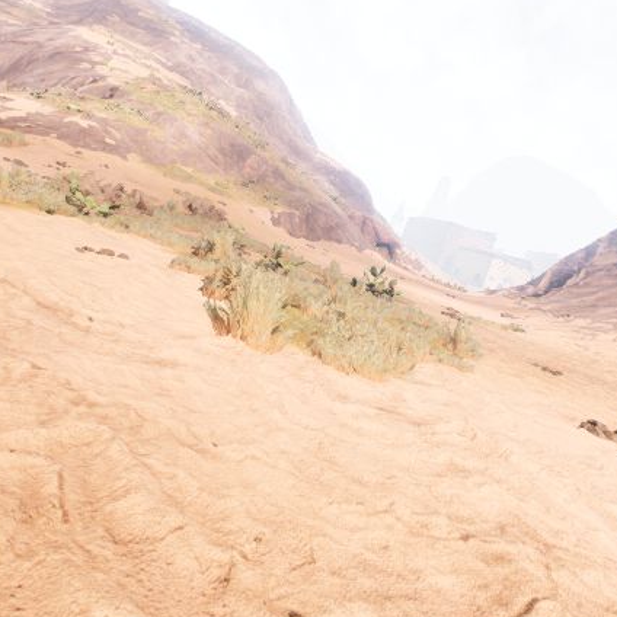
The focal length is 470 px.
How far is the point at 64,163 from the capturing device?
14.3m

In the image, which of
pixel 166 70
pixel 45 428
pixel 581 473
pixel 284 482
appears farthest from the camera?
pixel 166 70

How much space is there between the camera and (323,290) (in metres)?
5.95

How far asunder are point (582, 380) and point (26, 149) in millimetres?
15989

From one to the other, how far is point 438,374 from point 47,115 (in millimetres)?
18656

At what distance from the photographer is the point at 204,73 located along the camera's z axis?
161 ft

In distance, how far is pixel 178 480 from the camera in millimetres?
1390

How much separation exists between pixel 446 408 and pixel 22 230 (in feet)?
12.4

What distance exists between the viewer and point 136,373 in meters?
2.00

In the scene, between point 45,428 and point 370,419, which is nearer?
point 45,428

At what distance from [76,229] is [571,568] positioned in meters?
5.09

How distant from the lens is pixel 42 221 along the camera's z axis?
16.2 feet

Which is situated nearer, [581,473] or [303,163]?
[581,473]

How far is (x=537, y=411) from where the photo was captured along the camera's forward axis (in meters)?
3.80

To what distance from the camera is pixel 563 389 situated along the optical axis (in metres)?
5.32

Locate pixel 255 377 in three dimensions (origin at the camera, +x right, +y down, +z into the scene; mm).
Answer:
(-251, 327, 2350)

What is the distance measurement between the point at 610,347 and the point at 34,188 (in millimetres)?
11397

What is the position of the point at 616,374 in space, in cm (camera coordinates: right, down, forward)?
(561, 118, 829)

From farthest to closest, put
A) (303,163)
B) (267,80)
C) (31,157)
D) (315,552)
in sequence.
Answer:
(267,80)
(303,163)
(31,157)
(315,552)

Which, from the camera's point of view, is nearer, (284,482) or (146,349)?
(284,482)

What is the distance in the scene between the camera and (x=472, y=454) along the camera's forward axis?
2353 mm

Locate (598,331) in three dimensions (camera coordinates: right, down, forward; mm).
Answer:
(7820, 577, 12162)

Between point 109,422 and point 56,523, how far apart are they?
0.49 metres
